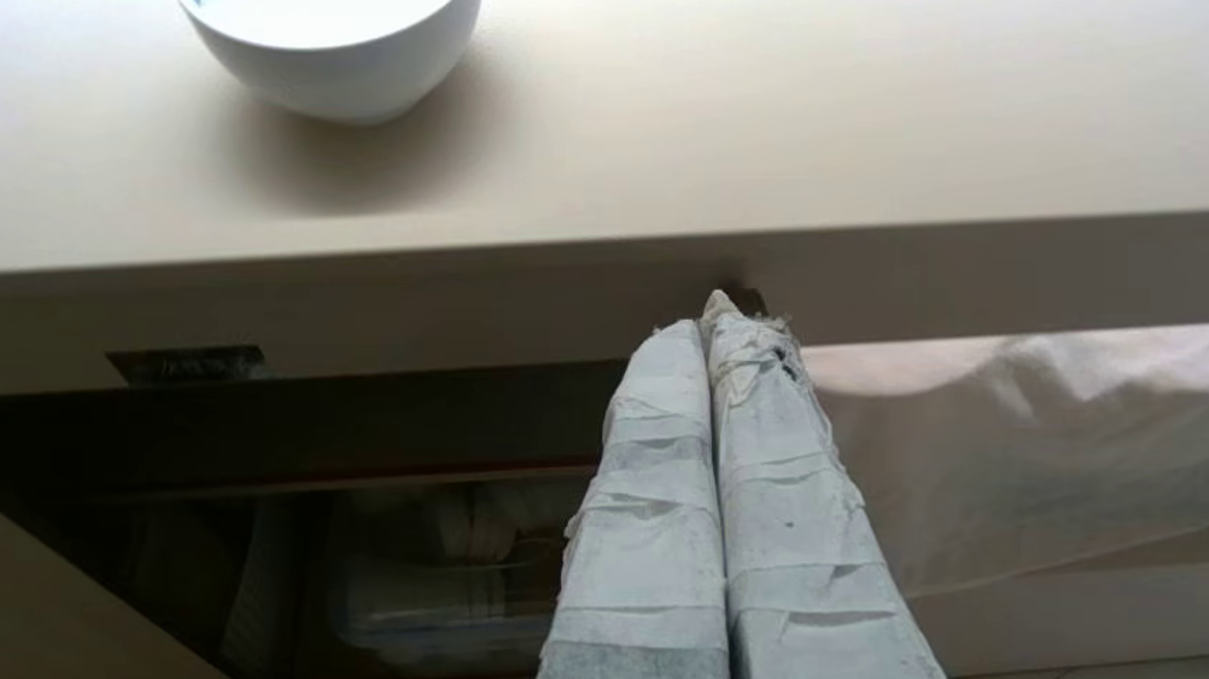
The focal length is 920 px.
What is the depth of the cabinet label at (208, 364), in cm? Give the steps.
True size: about 6.6 cm
Endpoints: (116, 370), (265, 361)
Size in pixels = sqrt((265 - 116)^2 + (370 - 361)^2) = 149 px
Depth = focal length * true size / size in pixels = 920 * 6.6 / 149 = 40.8 cm
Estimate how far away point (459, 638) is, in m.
0.898
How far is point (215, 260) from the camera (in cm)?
32.4
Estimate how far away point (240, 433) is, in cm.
75.1
